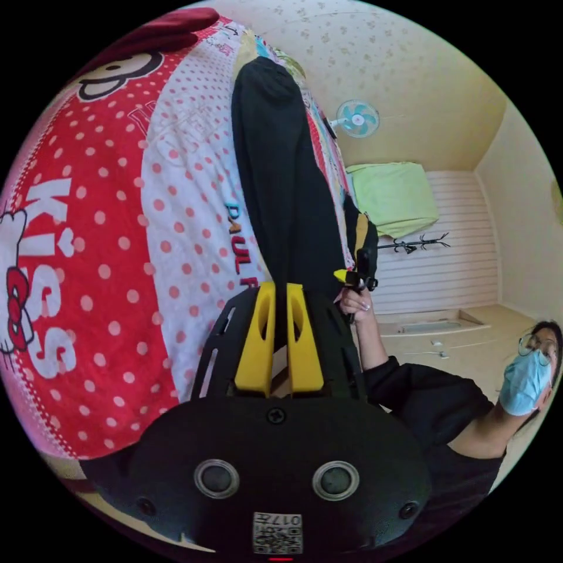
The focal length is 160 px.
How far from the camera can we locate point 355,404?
0.048 meters

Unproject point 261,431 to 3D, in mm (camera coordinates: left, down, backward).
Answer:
(7, 46, -41)

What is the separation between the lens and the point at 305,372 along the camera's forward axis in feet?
0.219

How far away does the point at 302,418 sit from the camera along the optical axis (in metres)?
0.045

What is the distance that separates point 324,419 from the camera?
4.4 cm

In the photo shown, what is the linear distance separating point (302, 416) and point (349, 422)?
0.054ft

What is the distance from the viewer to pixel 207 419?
0.043 meters

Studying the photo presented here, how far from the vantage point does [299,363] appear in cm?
7.0

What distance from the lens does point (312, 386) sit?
6.1 cm

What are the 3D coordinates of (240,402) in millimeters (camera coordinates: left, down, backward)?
(15, 41, -49)

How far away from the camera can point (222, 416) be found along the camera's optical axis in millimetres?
44

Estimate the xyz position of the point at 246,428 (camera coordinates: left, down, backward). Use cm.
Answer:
(1.2, 4.6, -4.2)

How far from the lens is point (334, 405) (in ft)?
0.158
